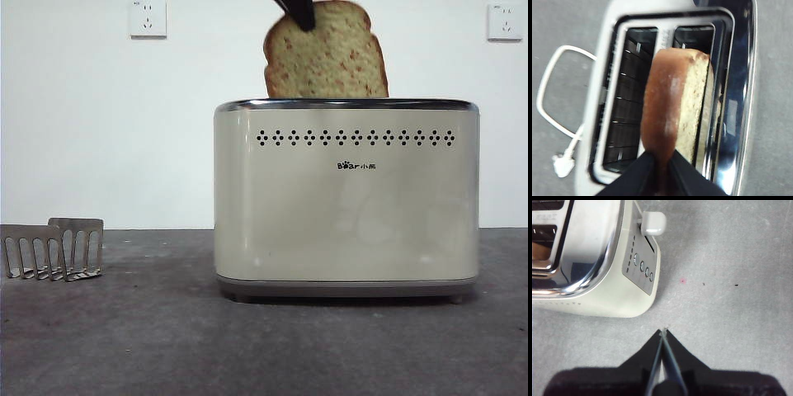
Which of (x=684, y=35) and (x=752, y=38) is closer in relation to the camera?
(x=752, y=38)

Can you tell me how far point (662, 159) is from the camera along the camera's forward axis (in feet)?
0.356

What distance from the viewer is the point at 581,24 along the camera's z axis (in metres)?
0.512

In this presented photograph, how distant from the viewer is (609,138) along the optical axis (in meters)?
0.235

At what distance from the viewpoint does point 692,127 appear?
15.3cm

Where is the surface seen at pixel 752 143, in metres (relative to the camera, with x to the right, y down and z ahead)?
(0.130, 0.066, 0.346)

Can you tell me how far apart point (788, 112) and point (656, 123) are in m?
0.291

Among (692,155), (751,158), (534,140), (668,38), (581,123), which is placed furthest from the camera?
(534,140)

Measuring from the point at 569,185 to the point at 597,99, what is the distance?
11.80 inches

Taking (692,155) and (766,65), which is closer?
(692,155)

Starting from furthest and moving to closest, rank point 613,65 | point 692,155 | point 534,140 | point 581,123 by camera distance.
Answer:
point 534,140 > point 581,123 > point 613,65 > point 692,155

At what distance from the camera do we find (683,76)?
0.108 meters

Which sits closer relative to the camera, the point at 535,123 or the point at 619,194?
the point at 619,194

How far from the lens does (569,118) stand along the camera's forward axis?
1.585ft

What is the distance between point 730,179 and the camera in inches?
7.20

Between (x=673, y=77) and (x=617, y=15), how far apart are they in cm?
16.1

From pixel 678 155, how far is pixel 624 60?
15.7cm

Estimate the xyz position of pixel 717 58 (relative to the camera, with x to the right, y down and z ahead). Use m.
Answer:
(0.044, -0.032, 0.193)

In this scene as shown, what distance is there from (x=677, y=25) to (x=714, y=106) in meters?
0.081

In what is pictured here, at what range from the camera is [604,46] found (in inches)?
9.58

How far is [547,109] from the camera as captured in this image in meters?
0.511

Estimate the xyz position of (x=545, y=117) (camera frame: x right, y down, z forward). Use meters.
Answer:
(-0.251, 0.041, 0.510)

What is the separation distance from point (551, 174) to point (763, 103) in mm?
421
